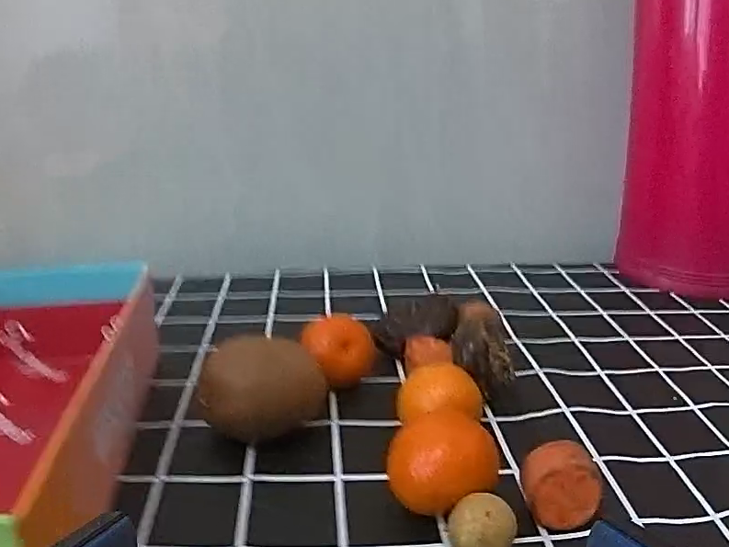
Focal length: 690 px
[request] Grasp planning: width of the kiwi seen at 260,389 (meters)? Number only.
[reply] 0.056
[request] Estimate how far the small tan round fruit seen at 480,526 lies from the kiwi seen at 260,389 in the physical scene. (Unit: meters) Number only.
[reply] 0.117
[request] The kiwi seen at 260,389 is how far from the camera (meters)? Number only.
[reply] 0.296
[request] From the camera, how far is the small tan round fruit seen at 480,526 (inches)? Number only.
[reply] 8.9
